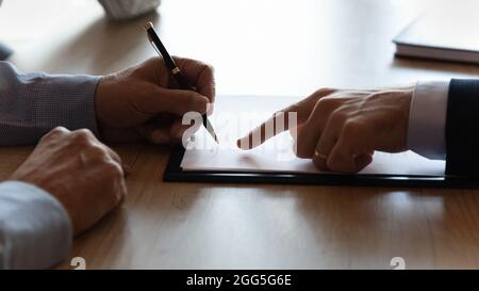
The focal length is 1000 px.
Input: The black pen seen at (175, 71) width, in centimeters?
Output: 1.0 centimeters.
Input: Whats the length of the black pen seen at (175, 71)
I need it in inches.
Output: 5.9 inches.
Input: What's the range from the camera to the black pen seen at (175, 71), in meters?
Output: 1.081 meters.
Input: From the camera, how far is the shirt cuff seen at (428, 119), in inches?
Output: 39.0 inches.
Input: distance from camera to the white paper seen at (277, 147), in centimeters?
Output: 105.9 centimeters.
